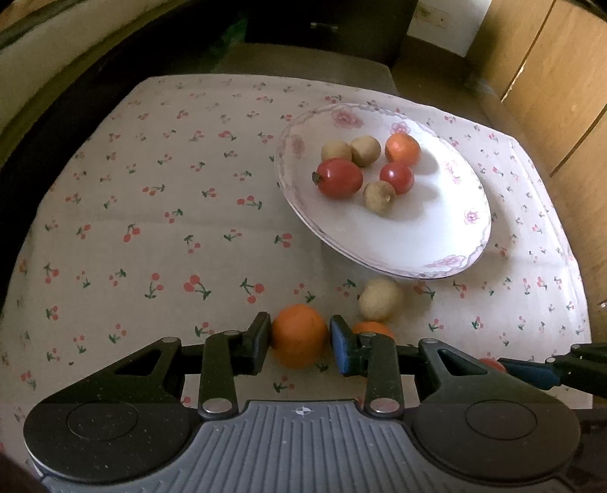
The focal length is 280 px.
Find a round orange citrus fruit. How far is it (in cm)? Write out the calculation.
Position in the image: (300, 335)
Edge pixels: (300, 303), (300, 368)
Size in the image = 368 − 303 = 65 px
Real size ≈ 3.5 cm
Distance = focal length × real size / size in the image = 280 × 3.5 / 65 = 15.1 cm
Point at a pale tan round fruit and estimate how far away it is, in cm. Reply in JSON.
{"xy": [379, 299], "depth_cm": 16.8}
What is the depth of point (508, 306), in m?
0.202
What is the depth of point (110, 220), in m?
0.185
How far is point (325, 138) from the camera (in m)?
0.240
